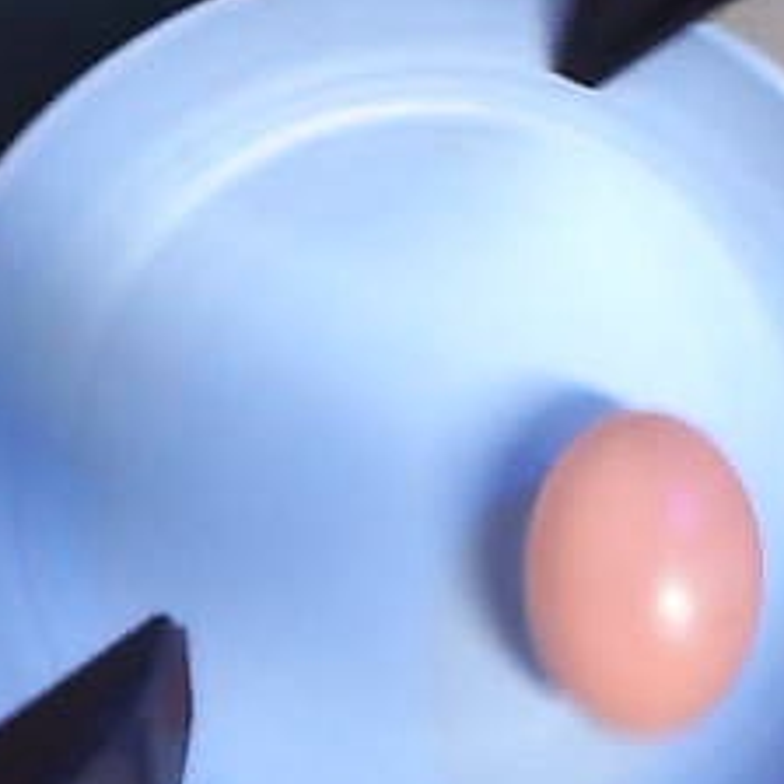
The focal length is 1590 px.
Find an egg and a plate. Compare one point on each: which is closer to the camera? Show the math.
Egg: pixel (645, 575), depth ≈ 27.9 cm
Plate: pixel (264, 330), depth ≈ 33.6 cm
Comparison: 27.9 < 33.6
Closer to the camera: egg
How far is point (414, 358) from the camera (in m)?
0.336
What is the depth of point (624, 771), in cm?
31.7
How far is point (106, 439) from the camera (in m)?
0.327
